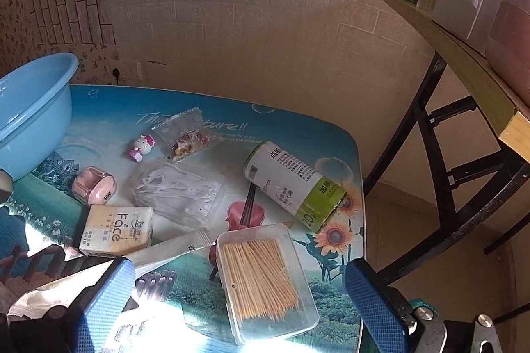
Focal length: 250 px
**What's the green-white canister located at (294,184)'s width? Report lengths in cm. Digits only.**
4.4

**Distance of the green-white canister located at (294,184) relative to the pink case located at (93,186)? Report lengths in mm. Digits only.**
194

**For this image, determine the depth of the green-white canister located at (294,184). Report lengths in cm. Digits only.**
21.7

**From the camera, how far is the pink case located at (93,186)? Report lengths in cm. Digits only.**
22.1

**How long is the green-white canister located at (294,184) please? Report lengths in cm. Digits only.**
9.4

